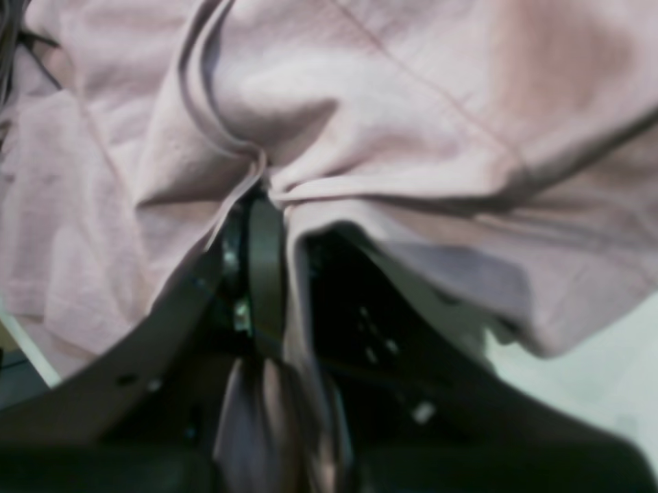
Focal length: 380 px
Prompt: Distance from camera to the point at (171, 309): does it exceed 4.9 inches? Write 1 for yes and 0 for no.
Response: 0

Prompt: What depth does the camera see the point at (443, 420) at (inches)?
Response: 2.0

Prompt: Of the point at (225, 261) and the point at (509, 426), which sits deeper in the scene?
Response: point at (225, 261)

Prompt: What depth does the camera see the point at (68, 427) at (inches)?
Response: 1.8

